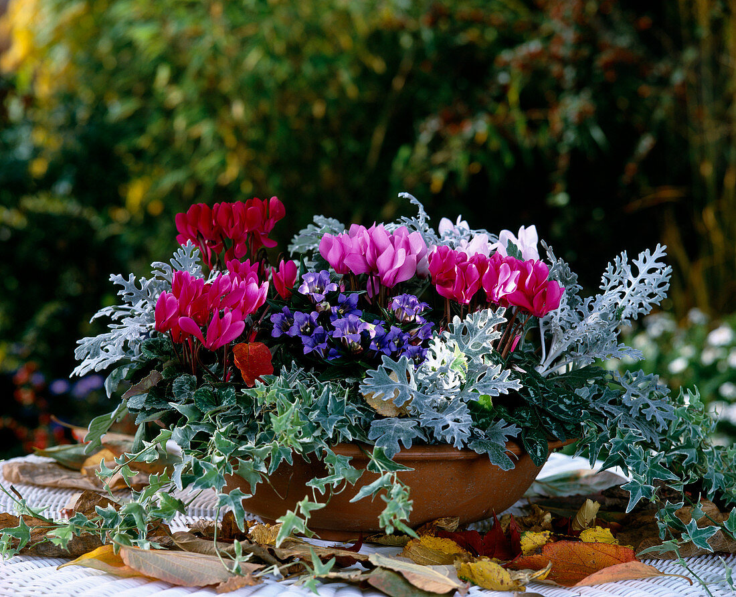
Input: distance camera the gentian blossom cluster near (350, 324)
(in millimetres) Number only.
Output: 914
Input: How long is the dry brown leaf near (180, 566) in reality in millimetres? Number only.
Output: 115
Input: The red fallen leaf near (575, 560), length end to end in millimetres? Number only.
Output: 110
